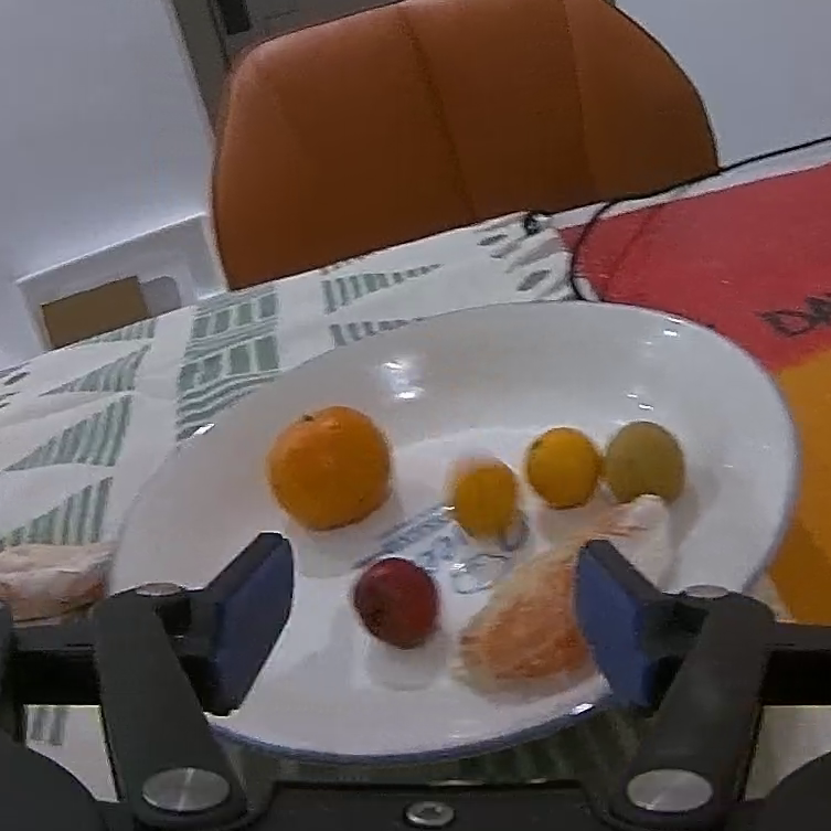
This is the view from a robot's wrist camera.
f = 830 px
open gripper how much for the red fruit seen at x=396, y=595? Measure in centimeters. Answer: About 2.5 centimeters.
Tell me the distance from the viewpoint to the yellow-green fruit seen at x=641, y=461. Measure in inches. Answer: About 9.3 inches.
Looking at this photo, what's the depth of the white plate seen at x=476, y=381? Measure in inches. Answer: About 12.4 inches.
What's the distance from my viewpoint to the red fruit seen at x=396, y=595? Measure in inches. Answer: About 8.5 inches.
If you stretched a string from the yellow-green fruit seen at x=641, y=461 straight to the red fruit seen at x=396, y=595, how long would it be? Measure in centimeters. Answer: About 8.1 centimeters.
